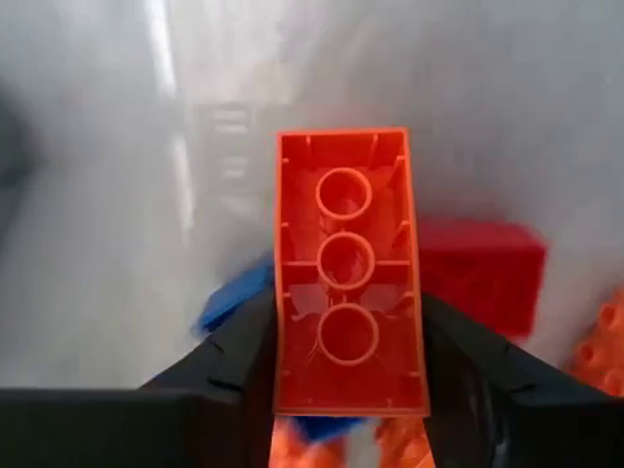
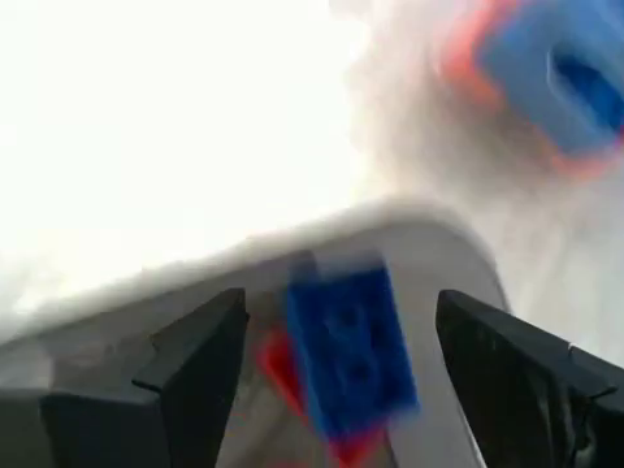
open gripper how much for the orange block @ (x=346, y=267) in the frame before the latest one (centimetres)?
Roughly 2.9 centimeters.
